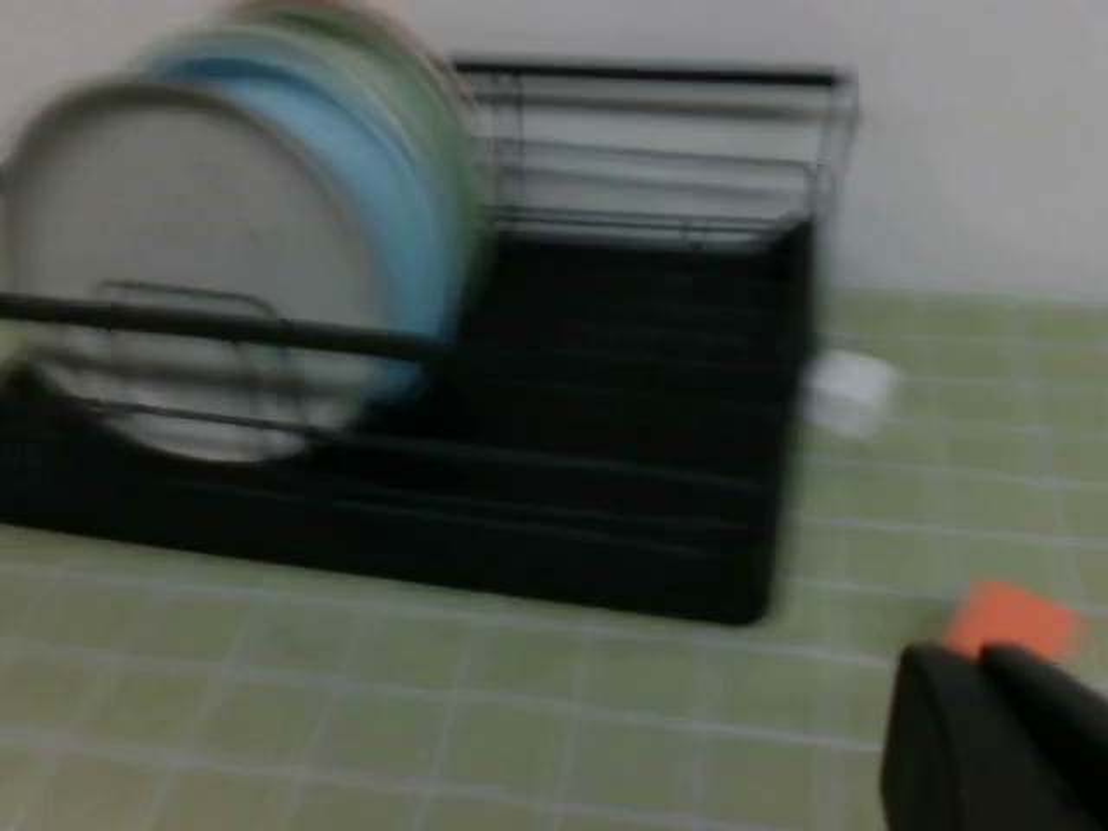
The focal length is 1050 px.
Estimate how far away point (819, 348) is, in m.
0.576
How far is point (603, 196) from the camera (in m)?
0.681
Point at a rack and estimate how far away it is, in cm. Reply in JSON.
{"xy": [641, 468], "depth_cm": 48.9}
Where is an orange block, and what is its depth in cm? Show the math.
Position in the image: (1013, 615)
Opposite edges: (953, 618), (1078, 623)
Apparent size = sqrt((1078 - 953)^2 + (623 - 618)^2) = 125 px
Real size: about 5.1 cm
Distance = focal length * real size / apparent size = 1050 * 5.1 / 125 = 42.8 cm
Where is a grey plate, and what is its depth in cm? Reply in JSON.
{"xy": [172, 244], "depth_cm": 48.6}
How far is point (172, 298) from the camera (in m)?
0.493
